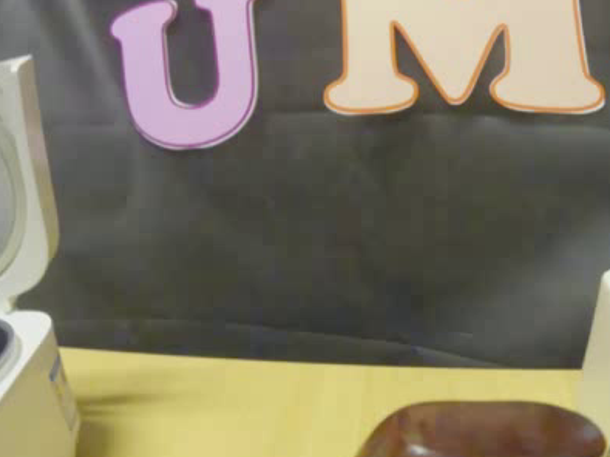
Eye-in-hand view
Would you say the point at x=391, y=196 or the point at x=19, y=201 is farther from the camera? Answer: the point at x=391, y=196
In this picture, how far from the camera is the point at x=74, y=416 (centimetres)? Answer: 38.3 cm
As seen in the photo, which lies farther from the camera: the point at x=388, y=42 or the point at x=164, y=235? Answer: the point at x=164, y=235
